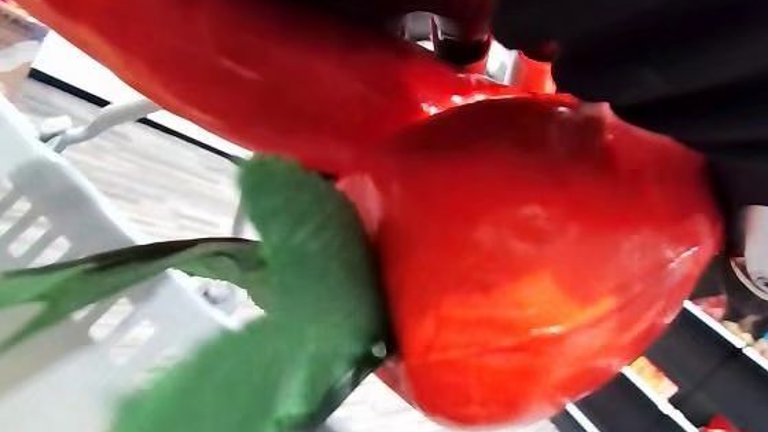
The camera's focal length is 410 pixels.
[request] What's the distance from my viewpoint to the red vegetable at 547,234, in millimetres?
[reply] 68 millimetres, roughly.
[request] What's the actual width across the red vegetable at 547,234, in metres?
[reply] I'd put it at 0.062 metres.
